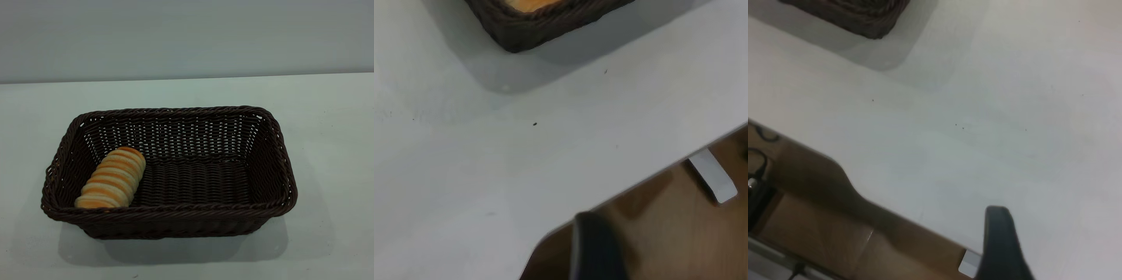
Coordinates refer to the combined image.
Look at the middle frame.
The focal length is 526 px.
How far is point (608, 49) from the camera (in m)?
0.503
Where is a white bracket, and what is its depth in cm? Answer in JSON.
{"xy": [714, 175], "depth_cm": 134.9}
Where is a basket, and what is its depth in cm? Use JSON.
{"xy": [502, 21], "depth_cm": 39.6}
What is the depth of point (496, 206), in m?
0.436
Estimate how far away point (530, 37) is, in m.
0.454
